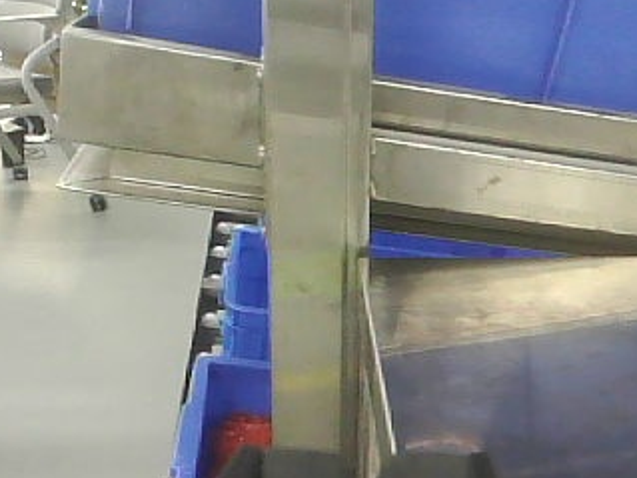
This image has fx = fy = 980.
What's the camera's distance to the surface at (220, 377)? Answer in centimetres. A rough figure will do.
129 cm.

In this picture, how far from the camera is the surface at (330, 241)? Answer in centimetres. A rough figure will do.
62 cm.

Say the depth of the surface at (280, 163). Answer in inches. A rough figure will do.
24 in.

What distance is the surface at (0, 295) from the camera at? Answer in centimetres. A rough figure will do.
257 cm.

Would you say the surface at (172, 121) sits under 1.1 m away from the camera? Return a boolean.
True

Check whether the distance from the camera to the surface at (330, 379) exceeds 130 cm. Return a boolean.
False

